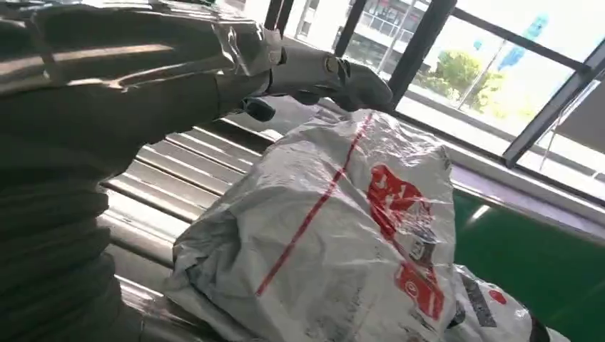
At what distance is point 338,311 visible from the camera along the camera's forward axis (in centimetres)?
16.1

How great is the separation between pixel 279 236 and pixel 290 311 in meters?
0.04

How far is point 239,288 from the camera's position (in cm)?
16.7

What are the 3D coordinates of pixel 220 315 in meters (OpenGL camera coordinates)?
(-0.044, -0.079, -0.171)

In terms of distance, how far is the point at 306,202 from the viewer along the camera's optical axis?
19.1 centimetres

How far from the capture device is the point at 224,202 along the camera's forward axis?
0.656 ft

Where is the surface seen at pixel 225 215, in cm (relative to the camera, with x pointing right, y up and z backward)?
(-4.6, -2.6, -18.8)

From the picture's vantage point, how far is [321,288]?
166mm

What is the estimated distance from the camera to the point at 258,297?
16.4cm

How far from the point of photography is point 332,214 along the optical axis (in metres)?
0.19

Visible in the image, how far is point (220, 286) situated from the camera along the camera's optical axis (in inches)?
6.71

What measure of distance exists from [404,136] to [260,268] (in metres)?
0.24

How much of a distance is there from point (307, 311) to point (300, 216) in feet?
0.17

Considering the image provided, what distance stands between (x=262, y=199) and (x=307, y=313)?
6.8 centimetres

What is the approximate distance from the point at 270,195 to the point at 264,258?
0.124 feet

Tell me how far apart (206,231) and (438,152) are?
263 millimetres

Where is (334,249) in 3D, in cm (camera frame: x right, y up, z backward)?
(1.9, -4.4, -17.7)

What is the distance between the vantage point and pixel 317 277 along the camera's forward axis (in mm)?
169
